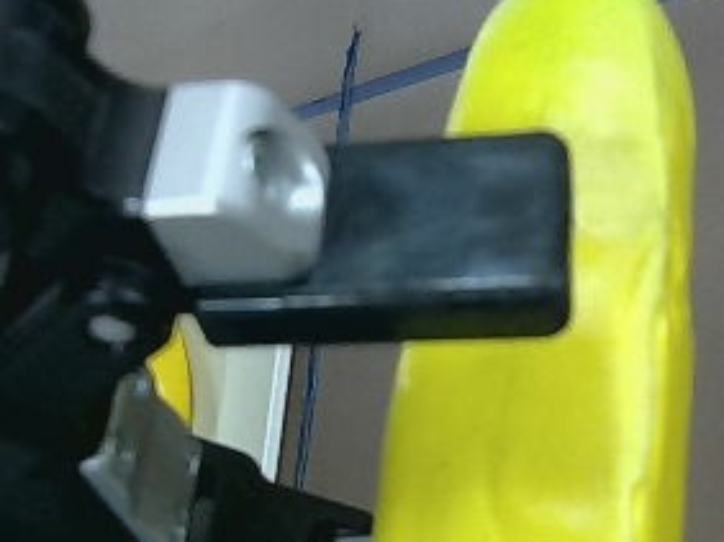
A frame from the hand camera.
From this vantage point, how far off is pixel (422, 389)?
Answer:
around 14.7 cm
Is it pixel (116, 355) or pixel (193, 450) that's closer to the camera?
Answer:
pixel (116, 355)
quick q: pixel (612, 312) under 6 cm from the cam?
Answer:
nope
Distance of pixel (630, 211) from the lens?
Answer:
around 14.3 cm
